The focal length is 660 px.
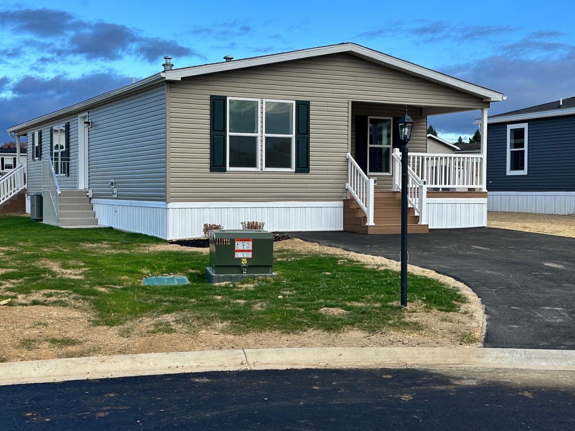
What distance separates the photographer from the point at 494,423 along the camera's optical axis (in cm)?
470

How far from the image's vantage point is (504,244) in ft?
48.8

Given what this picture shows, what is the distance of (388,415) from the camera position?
4835 mm

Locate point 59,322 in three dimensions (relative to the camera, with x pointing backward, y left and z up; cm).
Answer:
(-735, 256, -121)

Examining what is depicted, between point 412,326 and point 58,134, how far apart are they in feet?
65.2

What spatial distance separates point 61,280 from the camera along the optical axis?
31.2ft

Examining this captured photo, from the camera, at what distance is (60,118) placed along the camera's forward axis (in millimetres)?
24003

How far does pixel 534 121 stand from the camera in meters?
27.5

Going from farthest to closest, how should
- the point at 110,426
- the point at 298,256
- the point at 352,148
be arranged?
the point at 352,148 > the point at 298,256 > the point at 110,426

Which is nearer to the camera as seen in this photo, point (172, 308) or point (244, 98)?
point (172, 308)

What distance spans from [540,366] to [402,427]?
2.46m

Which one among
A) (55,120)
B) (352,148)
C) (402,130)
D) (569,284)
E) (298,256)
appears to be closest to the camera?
(402,130)

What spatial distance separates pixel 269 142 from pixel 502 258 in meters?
6.99

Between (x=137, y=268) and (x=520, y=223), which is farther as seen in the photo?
(x=520, y=223)

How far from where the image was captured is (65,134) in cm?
2344

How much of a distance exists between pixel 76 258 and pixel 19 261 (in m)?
1.06

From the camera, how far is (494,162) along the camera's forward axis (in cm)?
2994

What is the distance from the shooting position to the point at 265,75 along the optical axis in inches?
670

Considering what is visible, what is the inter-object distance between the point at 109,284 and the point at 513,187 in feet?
75.8

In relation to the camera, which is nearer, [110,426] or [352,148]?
[110,426]

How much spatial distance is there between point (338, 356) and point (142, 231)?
12011 mm

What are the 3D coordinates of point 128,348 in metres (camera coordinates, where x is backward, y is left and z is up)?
(-6.48, 1.57, -1.31)

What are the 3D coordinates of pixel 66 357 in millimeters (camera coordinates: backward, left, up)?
(-6143, 2075, -1333)
